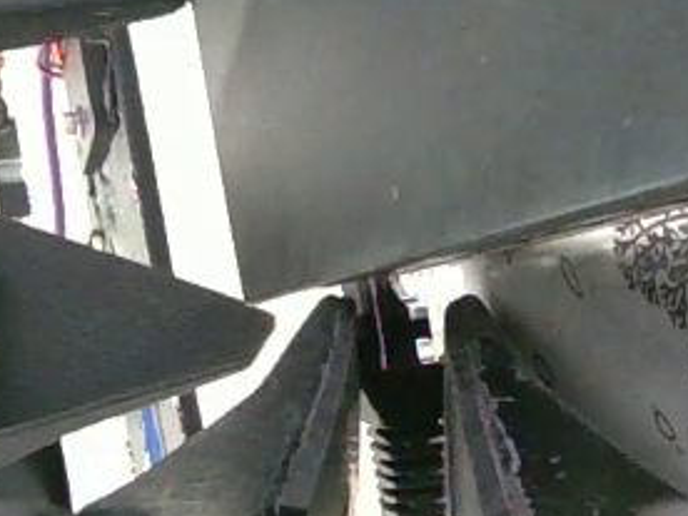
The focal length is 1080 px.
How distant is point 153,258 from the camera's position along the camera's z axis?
39.1cm

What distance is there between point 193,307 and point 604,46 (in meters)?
0.151

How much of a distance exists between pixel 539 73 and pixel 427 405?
2.67 inches

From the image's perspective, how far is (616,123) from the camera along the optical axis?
77 mm

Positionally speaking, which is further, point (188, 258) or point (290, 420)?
point (188, 258)

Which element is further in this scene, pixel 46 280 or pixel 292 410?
pixel 46 280

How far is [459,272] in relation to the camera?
0.509 ft

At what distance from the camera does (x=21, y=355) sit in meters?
0.212

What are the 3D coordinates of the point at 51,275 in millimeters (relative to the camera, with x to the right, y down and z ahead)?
(-59, 3, 224)

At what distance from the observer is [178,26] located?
11.86 inches

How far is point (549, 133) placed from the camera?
85 mm

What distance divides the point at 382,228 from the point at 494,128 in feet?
0.091

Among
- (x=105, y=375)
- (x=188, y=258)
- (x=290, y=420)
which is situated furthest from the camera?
(x=188, y=258)

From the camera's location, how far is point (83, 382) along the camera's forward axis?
207 millimetres

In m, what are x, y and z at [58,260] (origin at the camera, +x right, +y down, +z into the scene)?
(-0.058, 0.000, 0.226)

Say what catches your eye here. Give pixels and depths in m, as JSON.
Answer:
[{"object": "plug", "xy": [407, 454], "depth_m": 0.143}]

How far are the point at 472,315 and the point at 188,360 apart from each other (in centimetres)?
9.1

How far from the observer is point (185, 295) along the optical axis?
21.9 centimetres
